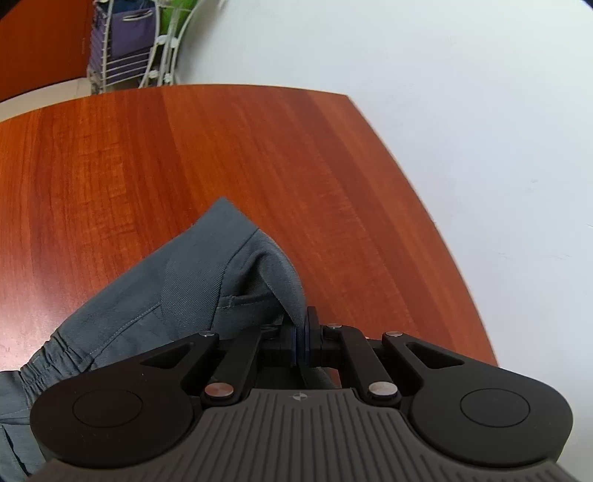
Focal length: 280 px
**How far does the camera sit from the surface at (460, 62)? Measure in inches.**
12.4

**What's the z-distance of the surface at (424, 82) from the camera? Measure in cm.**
37.5

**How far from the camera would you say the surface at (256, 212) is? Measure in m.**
0.272

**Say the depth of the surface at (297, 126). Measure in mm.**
366

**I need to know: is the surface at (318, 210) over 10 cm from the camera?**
Yep.

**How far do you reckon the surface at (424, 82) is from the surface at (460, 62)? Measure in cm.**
7.7

